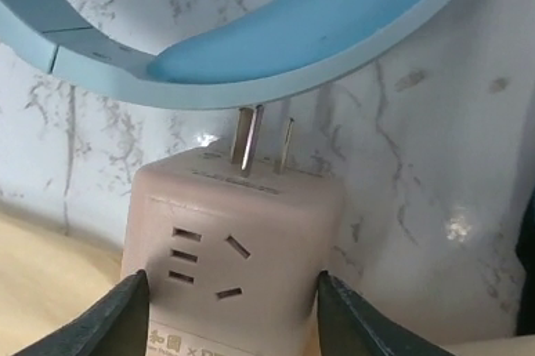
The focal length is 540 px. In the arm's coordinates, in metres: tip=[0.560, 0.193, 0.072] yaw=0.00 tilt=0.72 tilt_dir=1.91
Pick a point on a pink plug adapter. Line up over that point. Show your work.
Pink plug adapter: pixel (231, 233)
Going straight down, the gripper lands at: (232, 289)
Gap right in the image: about 0.002 m
Gap up in the image: about 0.018 m
Image right, in the arm's axes = (cos(yaw), sin(yaw)) = (cos(0.00), sin(0.00)) = (1.000, 0.000)
Image up, in the arm's axes = (-sin(yaw), cos(yaw)) = (0.000, 1.000)
Move = gap right * image right + gap up * image up = 0.002 * (1.000, 0.000) + 0.018 * (0.000, 1.000) = (0.002, 0.018) m
New position = tip + move = (0.560, 0.193) + (0.002, 0.018) = (0.562, 0.211) m
Length of the move = sqrt(0.002^2 + 0.018^2) = 0.018 m
Lined up before moving (within 0.02 m)? 0.018 < 0.02, so yes
